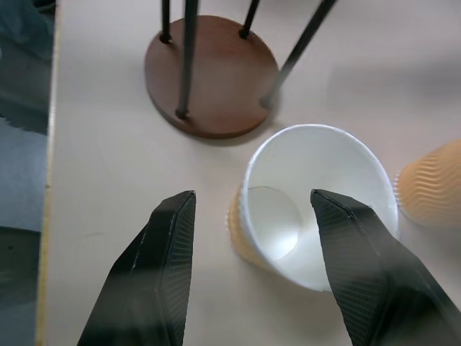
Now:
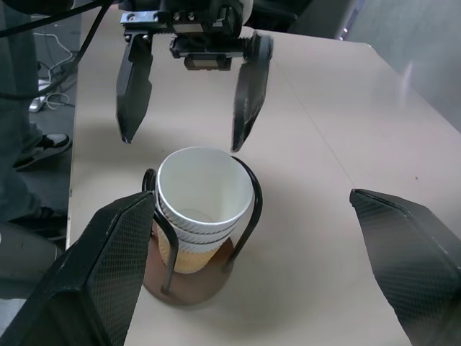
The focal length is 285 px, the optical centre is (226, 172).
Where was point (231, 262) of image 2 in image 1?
[271, 94]
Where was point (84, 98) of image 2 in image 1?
out of view
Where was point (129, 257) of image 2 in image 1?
on the gripper
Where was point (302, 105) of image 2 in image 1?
out of view
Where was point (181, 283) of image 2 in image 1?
[202, 106]
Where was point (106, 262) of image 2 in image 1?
on the gripper
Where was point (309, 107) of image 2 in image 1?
out of view
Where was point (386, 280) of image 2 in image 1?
on the gripper
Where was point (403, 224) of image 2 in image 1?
on the gripper
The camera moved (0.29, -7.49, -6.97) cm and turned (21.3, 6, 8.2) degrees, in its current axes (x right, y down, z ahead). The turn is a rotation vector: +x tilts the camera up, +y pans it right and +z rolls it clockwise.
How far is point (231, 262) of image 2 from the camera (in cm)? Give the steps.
Match in image 1: (271, 94)
Lens distortion: small
Without the rotation = (271, 94) rotated by (-21.3, -6, -8.2) degrees = (236, 199)
Disparity in y = 199 - 262 = -63 px
Pixels from centre = 199 - 172 = 27 px
Depth = (focal length · move down - pixels from centre · move ahead) / disparity = (285 · (-7.49) - 27 · (-6.97)) / (-63) = (-2134.65 - (-188.19)) / (-63) = -1946.46 / (-63) = 30.9 cm
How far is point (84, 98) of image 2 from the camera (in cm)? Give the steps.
Match in image 1: out of view, so can't triangulate
Depth by eye ≈ 41.2 cm
